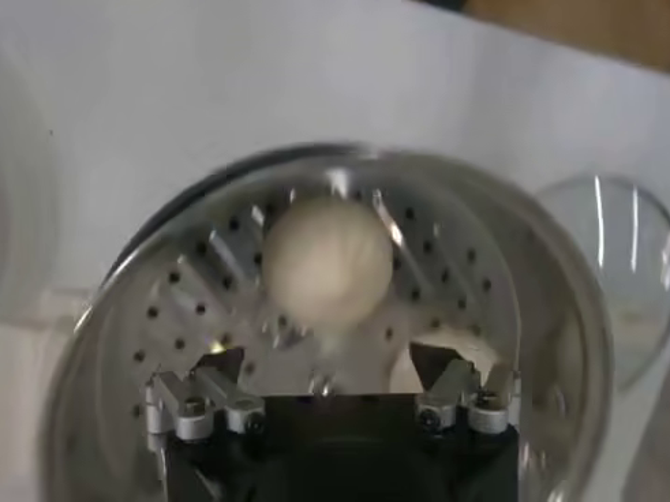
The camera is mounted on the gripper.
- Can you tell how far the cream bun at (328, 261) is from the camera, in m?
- It's 0.227 m away.
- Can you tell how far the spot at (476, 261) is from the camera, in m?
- It's 0.301 m away.
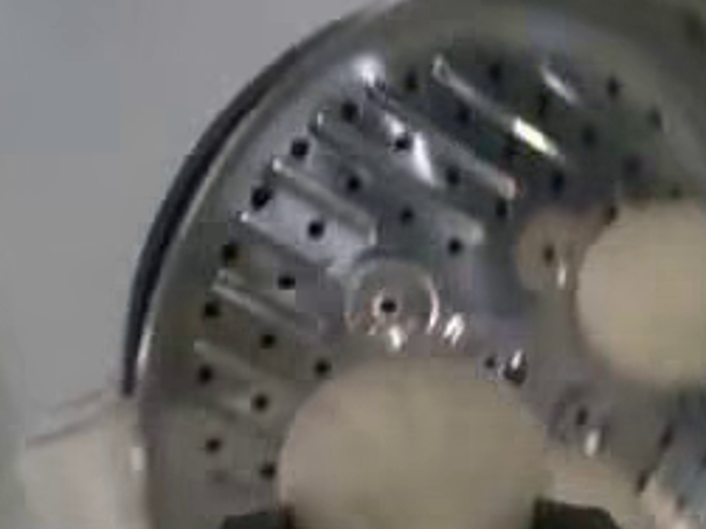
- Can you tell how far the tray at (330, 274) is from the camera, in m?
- It's 0.369 m away.
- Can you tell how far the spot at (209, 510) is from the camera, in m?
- It's 0.366 m away.
